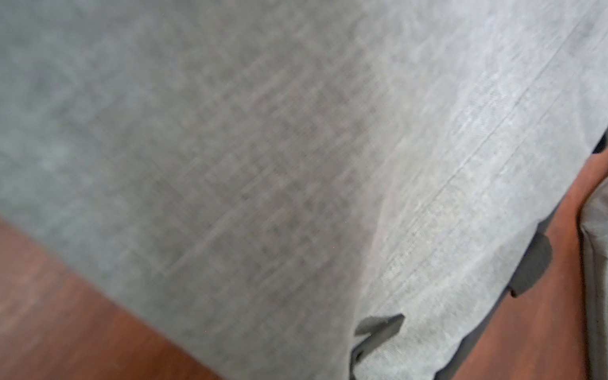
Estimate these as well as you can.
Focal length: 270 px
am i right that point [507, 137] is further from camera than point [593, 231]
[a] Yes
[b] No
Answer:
b
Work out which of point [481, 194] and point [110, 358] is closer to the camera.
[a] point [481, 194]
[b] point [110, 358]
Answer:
b
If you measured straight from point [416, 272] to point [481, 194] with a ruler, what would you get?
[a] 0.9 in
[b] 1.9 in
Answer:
b
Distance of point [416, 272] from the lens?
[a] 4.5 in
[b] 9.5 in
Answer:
a
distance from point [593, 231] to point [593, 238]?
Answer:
0.2 in
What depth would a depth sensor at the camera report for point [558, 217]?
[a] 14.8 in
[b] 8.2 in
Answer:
b
